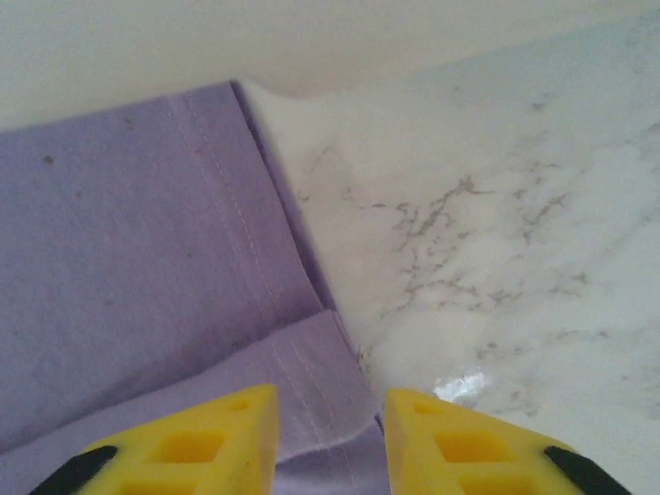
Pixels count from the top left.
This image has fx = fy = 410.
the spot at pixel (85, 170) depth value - 140 mm.
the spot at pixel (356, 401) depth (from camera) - 142 mm.
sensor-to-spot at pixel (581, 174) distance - 143 mm.
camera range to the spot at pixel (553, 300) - 149 mm.
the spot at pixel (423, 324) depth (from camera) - 149 mm.
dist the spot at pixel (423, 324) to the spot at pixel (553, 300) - 49 mm.
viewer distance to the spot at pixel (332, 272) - 146 mm.
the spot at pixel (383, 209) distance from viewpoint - 144 mm.
